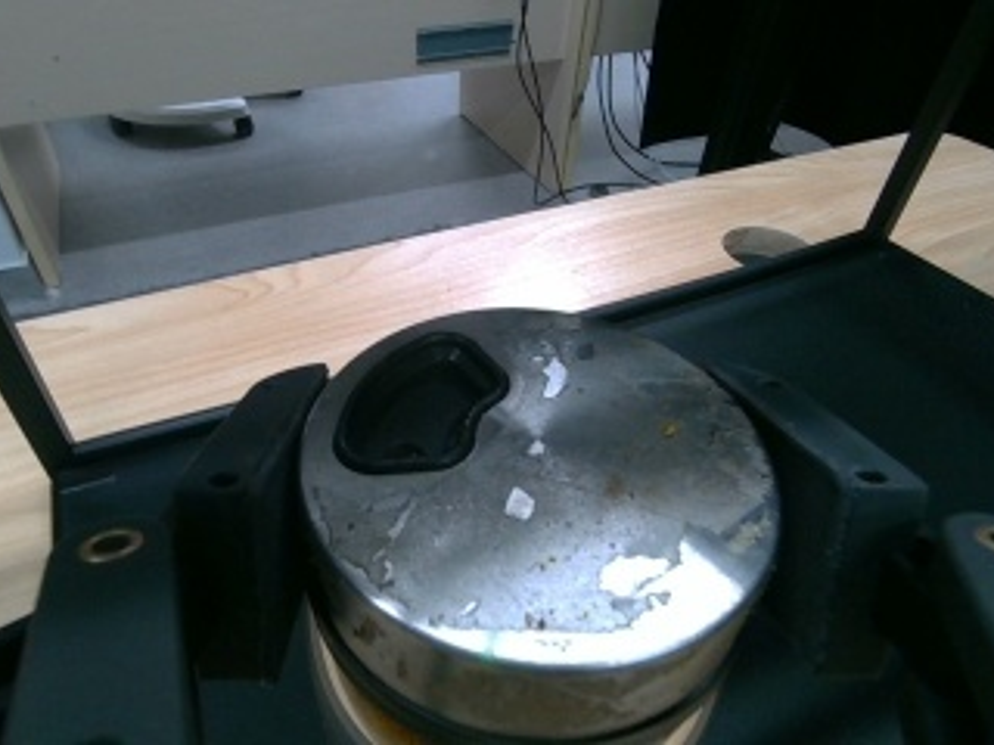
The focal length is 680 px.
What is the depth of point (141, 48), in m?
1.22
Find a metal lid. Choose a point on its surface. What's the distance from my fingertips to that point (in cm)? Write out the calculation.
Where the fingertips would meet: pixel (501, 418), depth ≈ 11.4 cm
Metal lid: pixel (538, 479), depth ≈ 7.6 cm
Ahead = object depth - fingertip depth = 7.6 - 11.4 = -3.8 cm
Right of the fingertips ≈ 0.1 cm
Down from the fingertips ≈ 0.4 cm
Distance = √(ahead² + right² + down²) = √((-3.8)² + 0.1² + 0.4²) = 3.8 cm
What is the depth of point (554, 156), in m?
1.72
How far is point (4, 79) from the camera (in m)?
1.18
